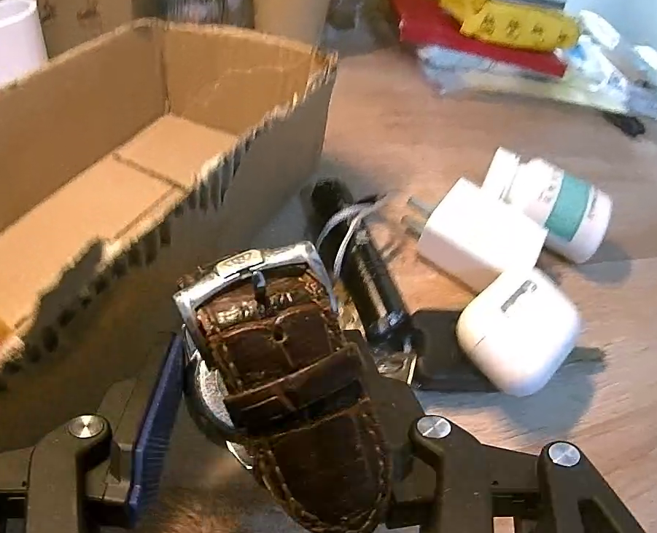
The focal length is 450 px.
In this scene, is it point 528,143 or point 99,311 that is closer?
point 99,311

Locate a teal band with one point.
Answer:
(566, 207)

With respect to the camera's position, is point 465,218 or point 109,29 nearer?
point 465,218

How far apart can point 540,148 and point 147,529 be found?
351 millimetres

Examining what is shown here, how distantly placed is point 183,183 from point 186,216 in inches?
4.06

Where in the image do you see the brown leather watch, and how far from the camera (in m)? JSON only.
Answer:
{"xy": [292, 374], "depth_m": 0.087}

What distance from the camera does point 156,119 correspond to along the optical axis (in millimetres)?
259

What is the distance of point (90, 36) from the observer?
281mm

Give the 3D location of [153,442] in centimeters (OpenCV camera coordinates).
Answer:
(-3.3, 3.6, 8.0)

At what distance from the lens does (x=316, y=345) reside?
91 millimetres

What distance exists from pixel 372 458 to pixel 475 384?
10.0 centimetres

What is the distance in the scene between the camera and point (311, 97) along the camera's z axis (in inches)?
7.25

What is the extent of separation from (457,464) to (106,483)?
0.062 meters

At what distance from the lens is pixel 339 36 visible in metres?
0.396

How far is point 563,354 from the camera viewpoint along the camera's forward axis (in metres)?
0.161

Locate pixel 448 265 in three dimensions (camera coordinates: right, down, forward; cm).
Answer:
(5.9, 0.0, 21.5)

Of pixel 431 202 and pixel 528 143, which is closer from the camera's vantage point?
pixel 431 202

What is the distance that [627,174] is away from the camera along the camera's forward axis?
12.90 inches

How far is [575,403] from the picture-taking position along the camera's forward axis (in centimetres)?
18.5
